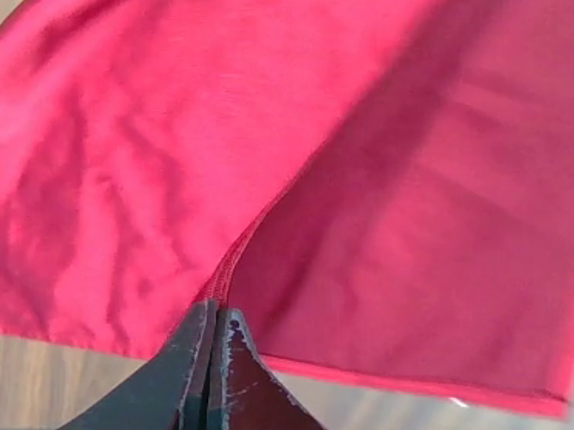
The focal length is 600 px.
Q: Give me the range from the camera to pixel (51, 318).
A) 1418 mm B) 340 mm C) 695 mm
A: B)
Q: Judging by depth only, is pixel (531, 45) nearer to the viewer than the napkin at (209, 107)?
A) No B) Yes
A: B)
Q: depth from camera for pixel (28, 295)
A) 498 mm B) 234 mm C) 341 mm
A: C)
